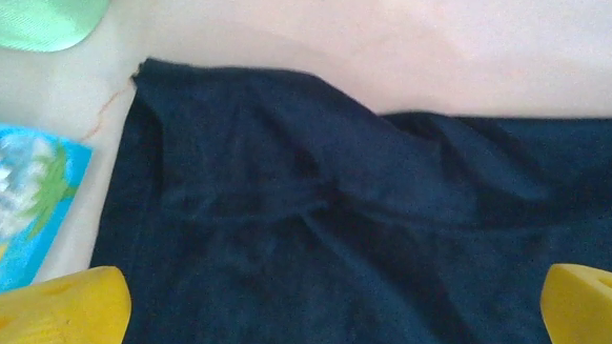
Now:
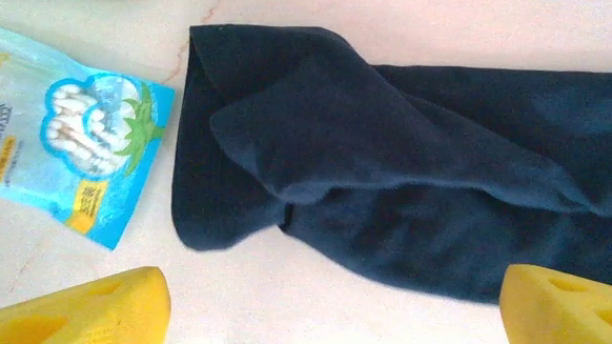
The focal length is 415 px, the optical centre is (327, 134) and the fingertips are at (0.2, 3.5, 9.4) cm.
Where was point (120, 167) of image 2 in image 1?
[23, 229]
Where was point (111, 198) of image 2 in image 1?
[10, 262]
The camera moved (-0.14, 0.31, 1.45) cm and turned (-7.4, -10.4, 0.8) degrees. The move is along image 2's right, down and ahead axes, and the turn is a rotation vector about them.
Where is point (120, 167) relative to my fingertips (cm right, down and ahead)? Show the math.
In image 1: (23, 229)
Lens distortion: small, but there's too little parallax to triangulate reliably
Depth ~ 22.5 cm
Right of the camera = (x - centre x) * depth / focal length = (120 - 327) * 22.5 / 415 = -11.2 cm
Down from the camera = (y - centre y) * depth / focal length = (167 - 134) * 22.5 / 415 = 1.8 cm
Offset = (right, down, depth) - fingertips = (-11.2, 1.8, 22.5) - (0.2, 3.5, 9.4) = (-11.4, -1.7, 13.1) cm
Would closing now pinch that exact spot? no
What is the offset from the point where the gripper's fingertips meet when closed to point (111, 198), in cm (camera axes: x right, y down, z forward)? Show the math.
In image 1: (10, 262)
Lens distortion: small, but there's too little parallax to triangulate reliably
Depth ~ 22.4 cm
Right of the camera = (x - centre x) * depth / focal length = (111 - 327) * 22.4 / 415 = -11.7 cm
Down from the camera = (y - centre y) * depth / focal length = (198 - 134) * 22.4 / 415 = 3.5 cm
Offset = (right, down, depth) - fingertips = (-11.7, 3.5, 22.4) - (0.2, 3.5, 9.4) = (-11.9, 0.0, 13.0) cm
Would closing now pinch that exact spot? no
